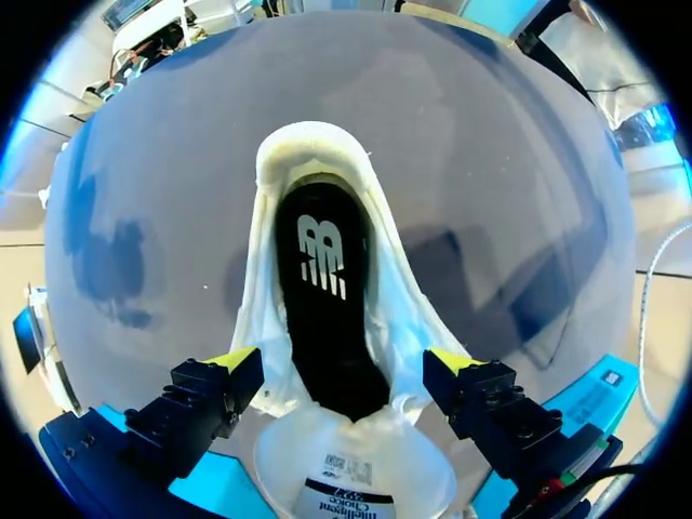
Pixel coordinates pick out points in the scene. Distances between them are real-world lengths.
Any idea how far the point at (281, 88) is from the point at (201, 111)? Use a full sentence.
From the point at (281, 88) to the point at (201, 111) it is 10.0 cm.
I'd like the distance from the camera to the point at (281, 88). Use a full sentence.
Judging by eye, the point at (281, 88) is 18.5 cm from the camera.
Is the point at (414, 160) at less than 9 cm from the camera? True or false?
False.
